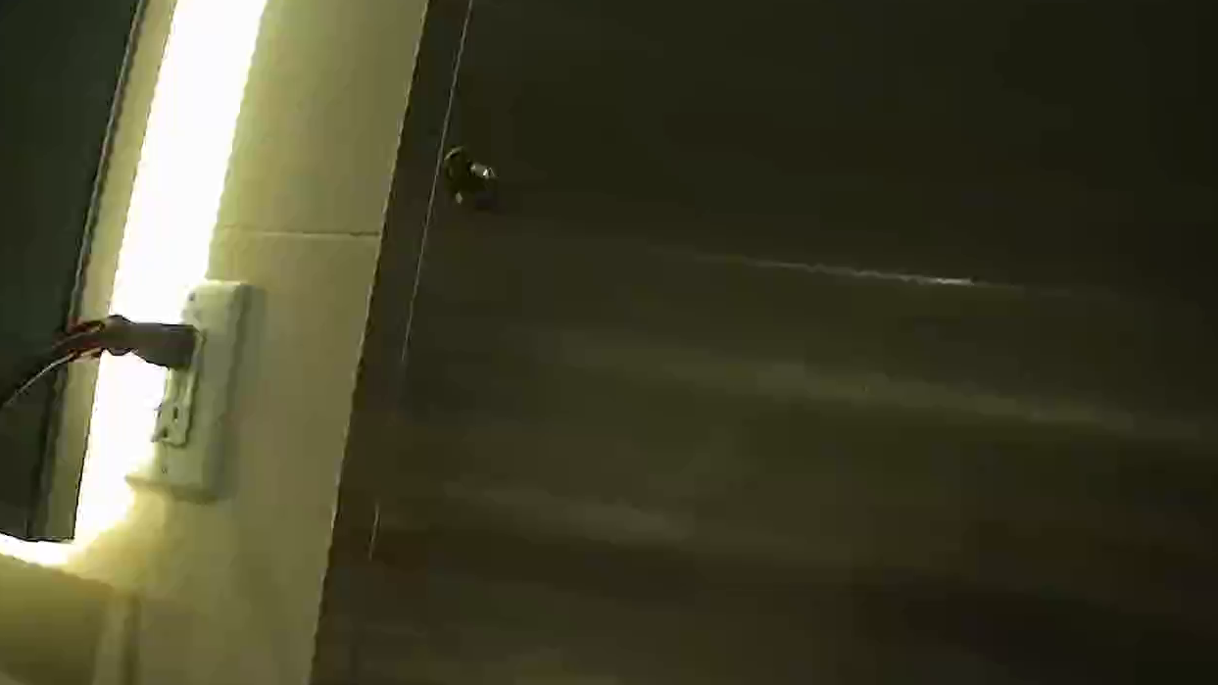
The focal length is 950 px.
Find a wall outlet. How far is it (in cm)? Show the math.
Location: (183, 459)
Edge pixels: (172, 492), (206, 283)
Size in the image = sqrt((206 - 172)**2 + (492 - 283)**2) = 212 px
Physical size ~ 11.6 cm
Distance from the camera = focal length * physical size / size in the image = 950 * 11.6 / 212 = 52.0 cm
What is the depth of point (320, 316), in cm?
48.9
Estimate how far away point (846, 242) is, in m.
0.403
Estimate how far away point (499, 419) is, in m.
0.448
